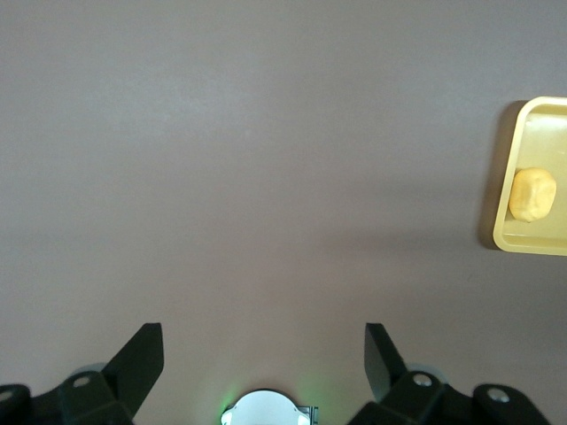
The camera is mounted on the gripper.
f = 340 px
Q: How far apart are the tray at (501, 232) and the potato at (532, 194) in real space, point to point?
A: 80mm
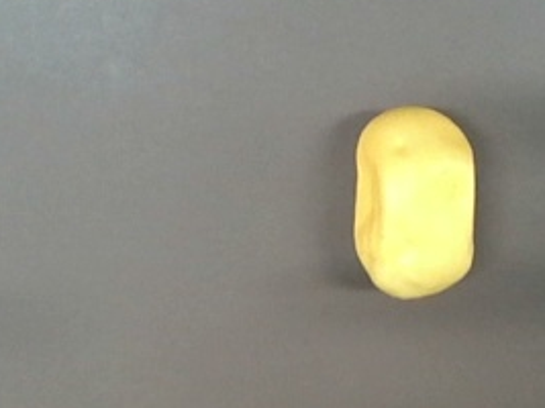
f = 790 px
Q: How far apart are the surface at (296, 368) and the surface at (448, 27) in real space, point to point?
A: 199mm
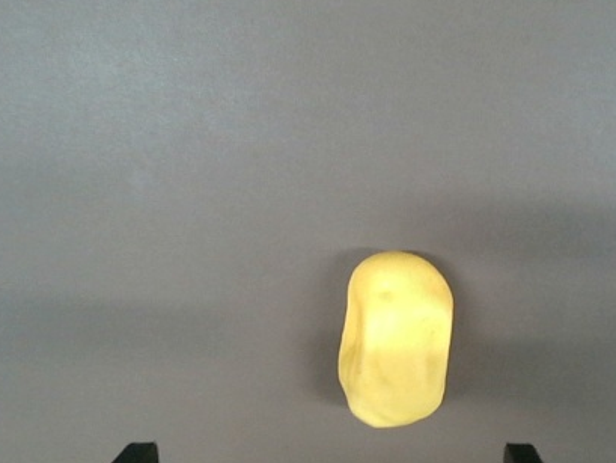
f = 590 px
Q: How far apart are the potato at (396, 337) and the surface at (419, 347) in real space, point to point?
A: 13mm
